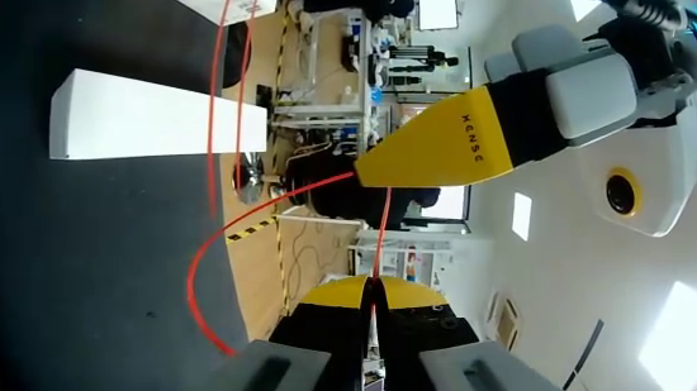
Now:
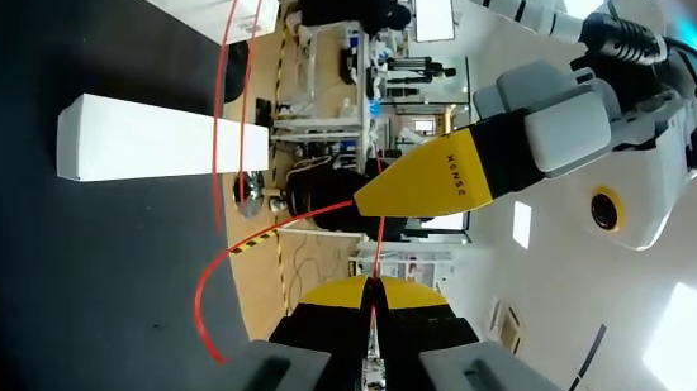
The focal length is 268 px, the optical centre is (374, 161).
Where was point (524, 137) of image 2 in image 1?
[545, 98]
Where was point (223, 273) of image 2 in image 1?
[220, 260]
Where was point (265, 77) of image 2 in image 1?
[266, 64]
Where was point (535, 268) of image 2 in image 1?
[535, 261]
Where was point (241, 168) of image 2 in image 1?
[238, 149]
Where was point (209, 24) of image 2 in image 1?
[208, 4]
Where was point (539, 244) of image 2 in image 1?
[539, 236]
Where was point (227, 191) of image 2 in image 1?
[225, 174]
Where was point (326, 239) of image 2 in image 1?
[325, 227]
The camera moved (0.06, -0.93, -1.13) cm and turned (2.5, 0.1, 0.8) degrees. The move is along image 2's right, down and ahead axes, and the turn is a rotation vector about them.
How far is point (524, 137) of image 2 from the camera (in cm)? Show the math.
Match in image 1: (545, 98)
Lens distortion: too large to triangulate
Depth ≈ 7.9 cm
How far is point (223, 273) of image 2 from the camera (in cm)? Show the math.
Match in image 1: (220, 260)
Lens distortion: too large to triangulate
Depth ≈ 38.4 cm
